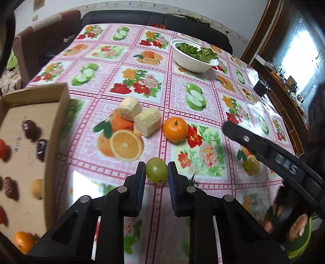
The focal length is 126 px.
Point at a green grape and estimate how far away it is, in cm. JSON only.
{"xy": [157, 170], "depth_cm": 11.6}
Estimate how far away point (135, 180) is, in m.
0.090
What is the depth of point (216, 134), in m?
0.210
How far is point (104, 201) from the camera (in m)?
0.071
